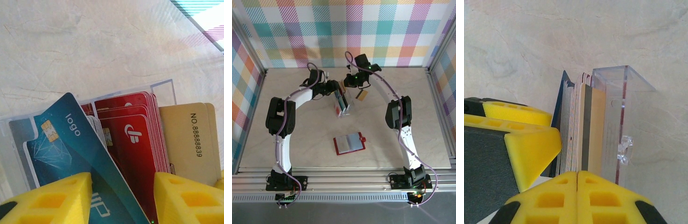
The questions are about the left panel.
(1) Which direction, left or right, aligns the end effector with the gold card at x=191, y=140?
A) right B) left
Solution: A
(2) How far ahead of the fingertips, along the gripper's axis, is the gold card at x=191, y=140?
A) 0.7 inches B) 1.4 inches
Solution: A
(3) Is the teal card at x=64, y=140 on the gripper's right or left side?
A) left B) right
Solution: A
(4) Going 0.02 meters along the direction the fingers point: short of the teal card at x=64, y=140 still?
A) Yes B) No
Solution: B
